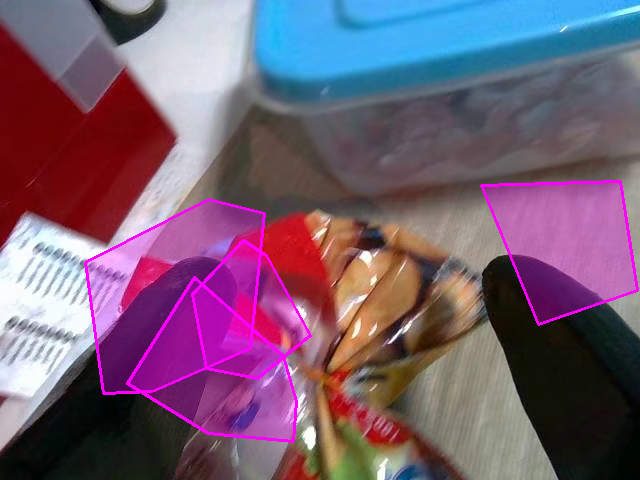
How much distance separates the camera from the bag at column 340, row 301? 127mm
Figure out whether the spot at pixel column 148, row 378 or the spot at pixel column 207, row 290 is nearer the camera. the spot at pixel column 148, row 378
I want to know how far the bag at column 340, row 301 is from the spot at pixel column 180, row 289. 60mm
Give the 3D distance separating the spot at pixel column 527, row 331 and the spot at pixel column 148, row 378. 70mm
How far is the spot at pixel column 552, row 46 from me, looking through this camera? 112mm
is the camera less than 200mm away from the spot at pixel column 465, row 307 yep
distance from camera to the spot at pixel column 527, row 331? 81mm
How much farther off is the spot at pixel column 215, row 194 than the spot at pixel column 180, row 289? 150mm
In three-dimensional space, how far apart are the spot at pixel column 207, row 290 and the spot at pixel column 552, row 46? 111mm
